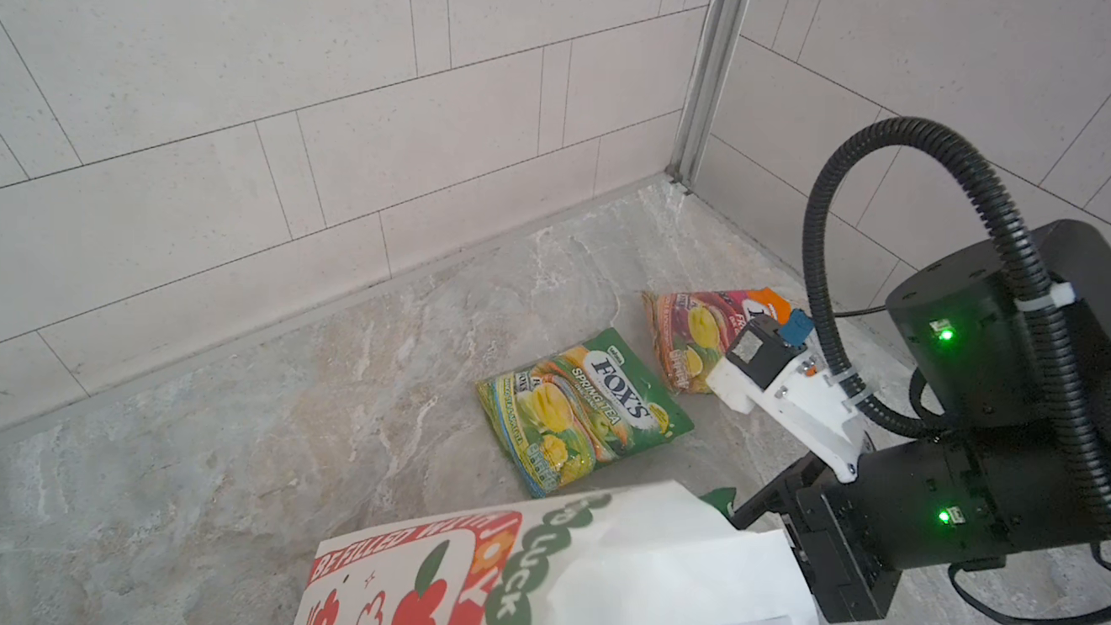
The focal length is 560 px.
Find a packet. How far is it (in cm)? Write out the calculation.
Position in the image: (580, 410)
Opposite edges: (559, 353), (608, 463)
Apparent span = √((608 - 559)² + (463 - 353)²) = 120 px
Physical span ≈ 11.7 cm
Depth = focal length × physical span / apparent span = 560 × 11.7 / 120 = 54.6 cm
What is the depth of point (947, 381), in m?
0.241
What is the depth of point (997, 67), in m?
0.502
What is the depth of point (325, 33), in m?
0.484
